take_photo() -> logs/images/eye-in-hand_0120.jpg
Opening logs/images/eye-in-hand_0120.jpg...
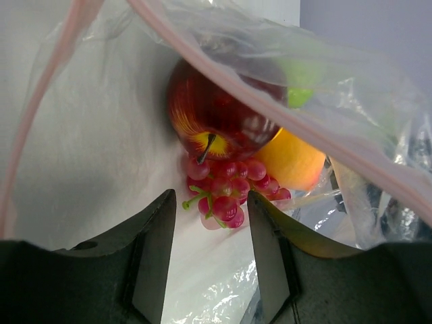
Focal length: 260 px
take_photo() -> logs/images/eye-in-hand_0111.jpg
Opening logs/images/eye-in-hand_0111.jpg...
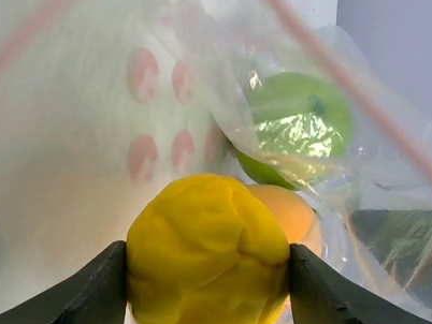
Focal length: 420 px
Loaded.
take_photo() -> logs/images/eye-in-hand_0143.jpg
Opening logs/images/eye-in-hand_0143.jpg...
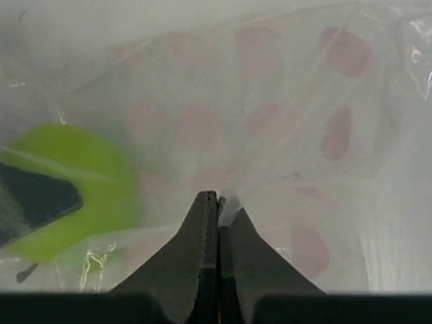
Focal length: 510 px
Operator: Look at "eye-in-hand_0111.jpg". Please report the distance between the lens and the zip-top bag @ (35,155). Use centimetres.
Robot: The depth is 14.9 cm.
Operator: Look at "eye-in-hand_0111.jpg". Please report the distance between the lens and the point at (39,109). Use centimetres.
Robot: The depth is 15.0 cm.
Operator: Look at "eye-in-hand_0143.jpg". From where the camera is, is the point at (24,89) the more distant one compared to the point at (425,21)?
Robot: yes
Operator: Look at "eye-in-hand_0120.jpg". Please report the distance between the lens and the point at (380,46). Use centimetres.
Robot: Around 58.0 cm.
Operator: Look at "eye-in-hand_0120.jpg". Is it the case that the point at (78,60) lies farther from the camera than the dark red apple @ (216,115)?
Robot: no
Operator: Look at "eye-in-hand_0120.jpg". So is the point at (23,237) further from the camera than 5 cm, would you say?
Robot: yes
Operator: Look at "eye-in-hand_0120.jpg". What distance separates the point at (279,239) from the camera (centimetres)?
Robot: About 8.3 cm from the camera.
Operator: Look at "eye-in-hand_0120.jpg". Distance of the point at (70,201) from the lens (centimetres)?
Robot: Close to 12.4 cm.
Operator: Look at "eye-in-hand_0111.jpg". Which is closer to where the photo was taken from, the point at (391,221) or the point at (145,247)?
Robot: I'd say the point at (145,247).
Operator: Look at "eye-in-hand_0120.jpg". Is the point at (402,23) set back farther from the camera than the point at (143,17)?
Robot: yes
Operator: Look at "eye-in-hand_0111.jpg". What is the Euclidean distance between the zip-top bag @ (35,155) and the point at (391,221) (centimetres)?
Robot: Around 22.3 cm.
